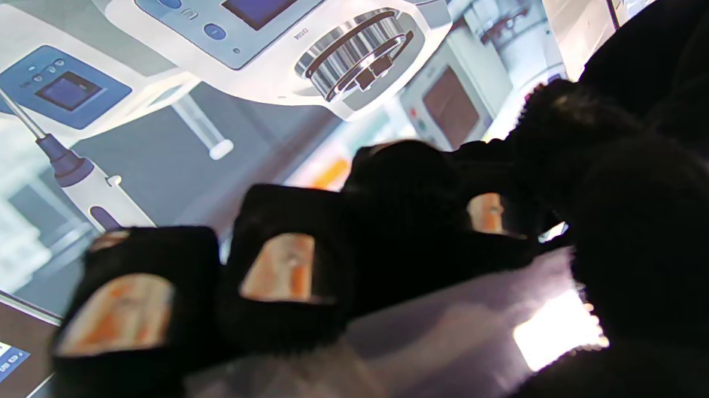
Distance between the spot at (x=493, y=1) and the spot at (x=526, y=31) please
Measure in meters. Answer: 0.149 m.
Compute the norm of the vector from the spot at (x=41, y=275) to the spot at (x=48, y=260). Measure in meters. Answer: 0.018 m.
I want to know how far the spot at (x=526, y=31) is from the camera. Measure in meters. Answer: 1.211 m.
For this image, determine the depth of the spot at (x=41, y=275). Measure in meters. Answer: 0.480 m.
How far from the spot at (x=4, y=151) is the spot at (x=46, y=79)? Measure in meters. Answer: 0.095 m.
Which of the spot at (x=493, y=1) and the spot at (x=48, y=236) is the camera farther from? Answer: The spot at (x=493, y=1).
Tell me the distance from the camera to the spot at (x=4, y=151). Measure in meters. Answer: 0.461 m.
